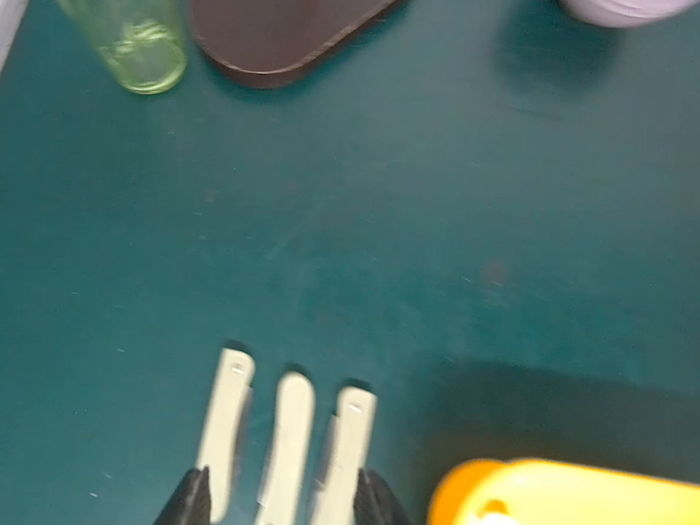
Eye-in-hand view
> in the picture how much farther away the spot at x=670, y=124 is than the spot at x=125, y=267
Relative to the camera, the spot at x=670, y=124 is deeper than the spot at x=125, y=267 by 9.1 cm.
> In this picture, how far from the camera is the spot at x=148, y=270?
The spot at x=148, y=270 lies at roughly 27.2 cm from the camera.
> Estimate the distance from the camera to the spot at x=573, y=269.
Relative to the camera, the spot at x=573, y=269 sits at a depth of 31.9 cm.
